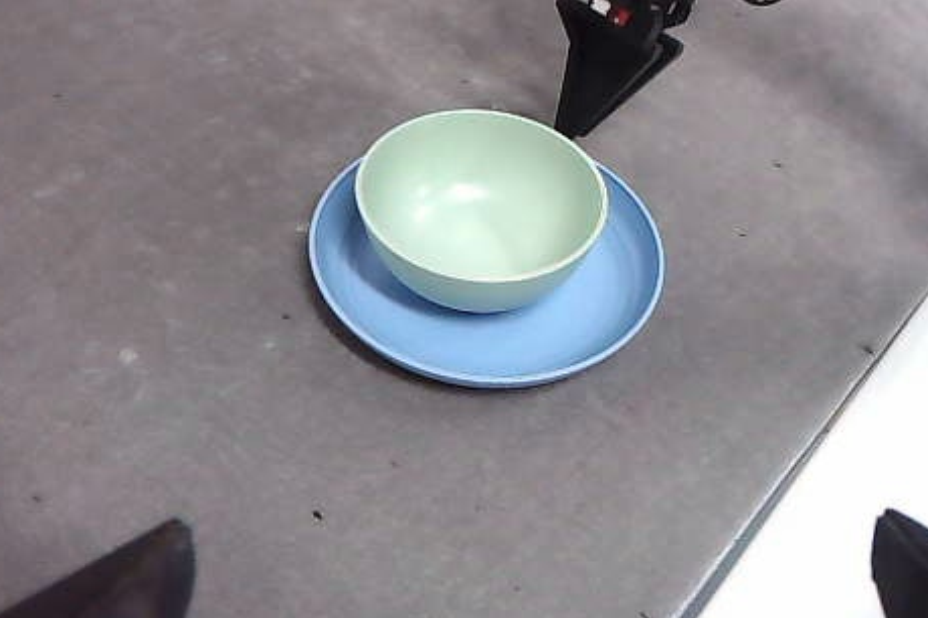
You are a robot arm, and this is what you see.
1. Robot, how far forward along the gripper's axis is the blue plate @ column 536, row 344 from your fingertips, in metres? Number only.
0.359
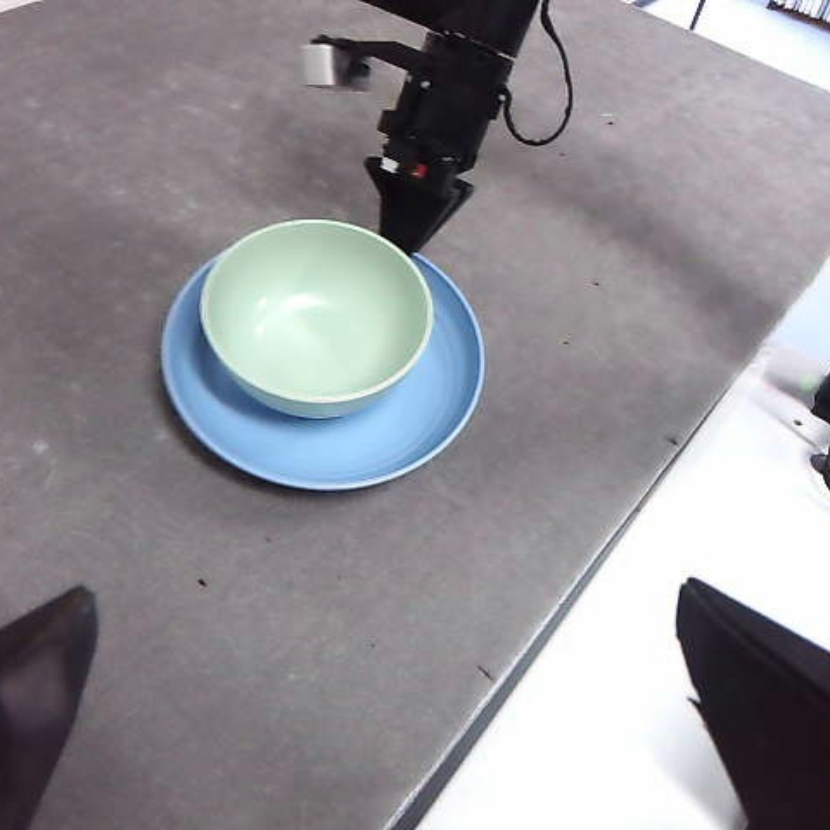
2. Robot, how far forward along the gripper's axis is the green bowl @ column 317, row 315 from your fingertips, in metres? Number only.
0.435
